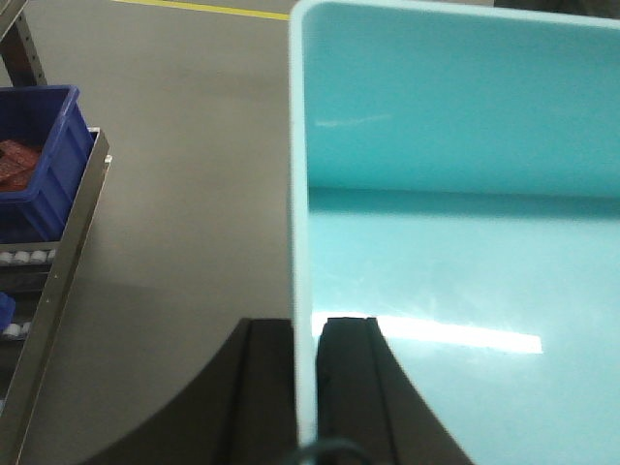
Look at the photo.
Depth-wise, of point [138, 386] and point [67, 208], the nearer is point [138, 386].
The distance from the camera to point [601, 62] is 0.19 metres.
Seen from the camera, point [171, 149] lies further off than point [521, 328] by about 1.30 metres.
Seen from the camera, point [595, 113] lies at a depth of 0.22 metres.
